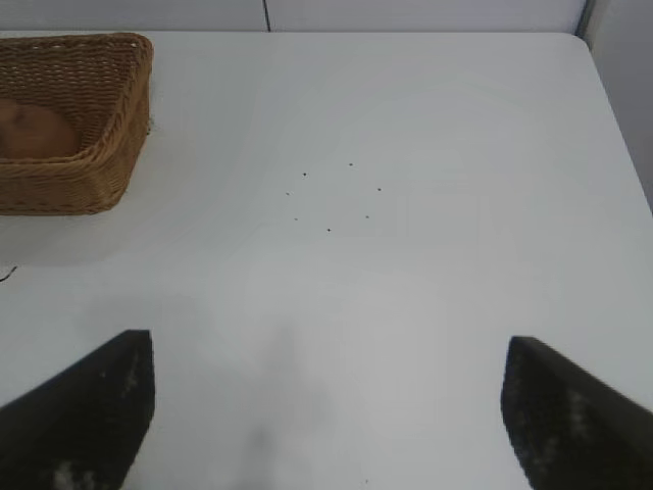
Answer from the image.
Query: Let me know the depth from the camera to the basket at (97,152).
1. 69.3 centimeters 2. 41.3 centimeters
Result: 2
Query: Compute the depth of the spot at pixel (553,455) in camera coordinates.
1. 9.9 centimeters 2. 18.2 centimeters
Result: 1
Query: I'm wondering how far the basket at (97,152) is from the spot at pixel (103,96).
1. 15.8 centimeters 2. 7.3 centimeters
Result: 1
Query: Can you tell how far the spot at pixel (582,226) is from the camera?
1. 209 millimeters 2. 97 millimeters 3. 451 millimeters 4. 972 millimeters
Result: 3
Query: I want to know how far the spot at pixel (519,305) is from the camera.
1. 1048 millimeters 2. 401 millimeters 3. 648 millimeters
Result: 2
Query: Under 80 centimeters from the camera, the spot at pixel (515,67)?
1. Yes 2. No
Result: 1
